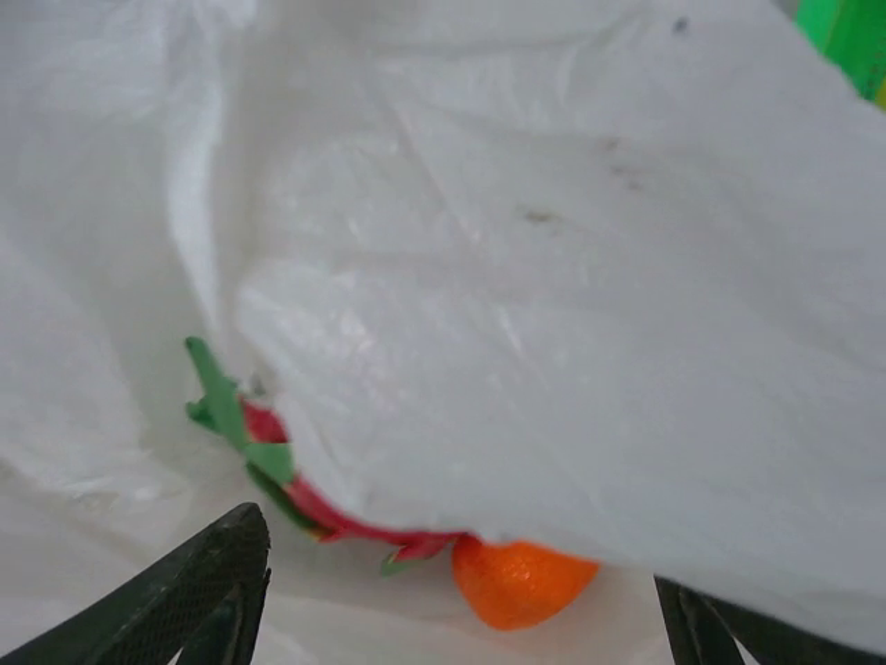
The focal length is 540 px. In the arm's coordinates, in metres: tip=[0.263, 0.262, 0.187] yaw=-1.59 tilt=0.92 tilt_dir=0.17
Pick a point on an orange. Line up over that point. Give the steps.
Orange: at (523, 582)
Where the gripper would land: (540, 565)
Offset right in the image ~ -0.007 m
Offset up in the image ~ -0.007 m
Image right, in the arm's axes = (cos(yaw), sin(yaw)) = (cos(-1.59), sin(-1.59)) = (-0.019, -1.000)
Image up, in the arm's axes = (-sin(yaw), cos(yaw)) = (1.000, -0.019)
Move = offset right * image right + offset up * image up = -0.007 * (-0.019, -1.000) + (-0.007) * (1.000, -0.019) = (-0.007, 0.007) m
Goal = tip + move = (0.263, 0.262) + (-0.007, 0.007) = (0.256, 0.269) m
Distance to move = sqrt((-0.007)**2 + 0.007**2) = 0.010 m
Already lined up (within 0.02 m)? 0.010 < 0.02, so yes
